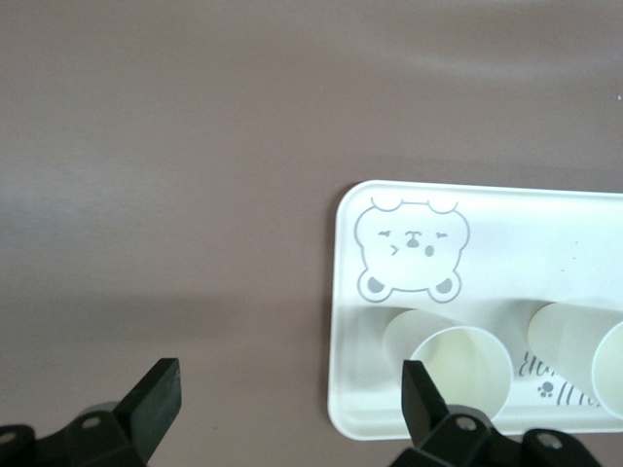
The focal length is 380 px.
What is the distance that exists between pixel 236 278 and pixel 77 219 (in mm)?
133

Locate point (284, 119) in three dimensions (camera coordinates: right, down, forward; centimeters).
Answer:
(-2.5, -9.8, 31.1)

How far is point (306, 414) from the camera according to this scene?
326 mm

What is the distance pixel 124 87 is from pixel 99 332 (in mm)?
197

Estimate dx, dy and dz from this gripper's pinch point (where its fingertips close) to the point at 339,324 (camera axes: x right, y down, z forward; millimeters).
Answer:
(31, 12, 157)

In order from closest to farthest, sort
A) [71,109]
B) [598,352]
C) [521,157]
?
1. [598,352]
2. [71,109]
3. [521,157]

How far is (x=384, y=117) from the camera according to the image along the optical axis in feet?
1.051

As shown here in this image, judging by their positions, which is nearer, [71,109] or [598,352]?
[598,352]

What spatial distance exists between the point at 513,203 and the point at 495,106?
0.087 m

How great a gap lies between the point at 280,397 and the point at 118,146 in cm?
24.6

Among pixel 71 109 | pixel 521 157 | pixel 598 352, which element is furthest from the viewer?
pixel 521 157

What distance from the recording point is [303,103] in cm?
31.2

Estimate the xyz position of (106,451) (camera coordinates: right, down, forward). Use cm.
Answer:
(-4.9, 5.0, 8.7)

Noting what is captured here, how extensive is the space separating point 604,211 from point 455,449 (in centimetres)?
35.1

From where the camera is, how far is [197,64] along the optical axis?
30.1 centimetres

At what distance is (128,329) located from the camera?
306 millimetres

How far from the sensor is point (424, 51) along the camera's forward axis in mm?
321

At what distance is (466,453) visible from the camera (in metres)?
0.092

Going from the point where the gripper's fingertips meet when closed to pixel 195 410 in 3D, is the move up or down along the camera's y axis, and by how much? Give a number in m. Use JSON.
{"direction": "down", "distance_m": 0.083}

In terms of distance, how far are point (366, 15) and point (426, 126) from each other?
106 mm

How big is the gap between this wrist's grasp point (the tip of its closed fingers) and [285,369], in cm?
16.6

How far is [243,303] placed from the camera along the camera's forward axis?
0.315 meters

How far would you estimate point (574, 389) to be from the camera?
0.355 meters

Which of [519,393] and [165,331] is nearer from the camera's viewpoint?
[165,331]

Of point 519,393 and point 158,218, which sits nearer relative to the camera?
point 158,218

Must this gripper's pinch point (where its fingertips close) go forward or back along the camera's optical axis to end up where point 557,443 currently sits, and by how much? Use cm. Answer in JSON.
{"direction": "back", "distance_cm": 7.1}

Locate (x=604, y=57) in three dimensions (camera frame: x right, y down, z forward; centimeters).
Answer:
(26.2, -16.3, 34.0)
